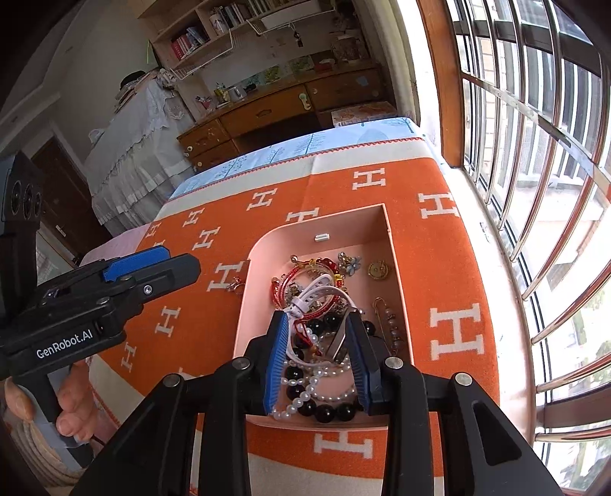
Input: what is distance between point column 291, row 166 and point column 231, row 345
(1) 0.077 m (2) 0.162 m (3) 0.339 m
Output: (3) 0.339 m
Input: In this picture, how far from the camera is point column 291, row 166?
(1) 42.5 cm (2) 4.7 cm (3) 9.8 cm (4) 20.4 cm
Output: (1) 42.5 cm
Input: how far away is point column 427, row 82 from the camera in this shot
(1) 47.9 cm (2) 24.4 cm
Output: (1) 47.9 cm
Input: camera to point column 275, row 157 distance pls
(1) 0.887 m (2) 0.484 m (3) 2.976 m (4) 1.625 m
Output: (2) 0.484 m
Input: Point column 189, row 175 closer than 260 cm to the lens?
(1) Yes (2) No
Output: (1) Yes
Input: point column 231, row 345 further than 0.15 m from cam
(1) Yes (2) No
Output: (1) Yes
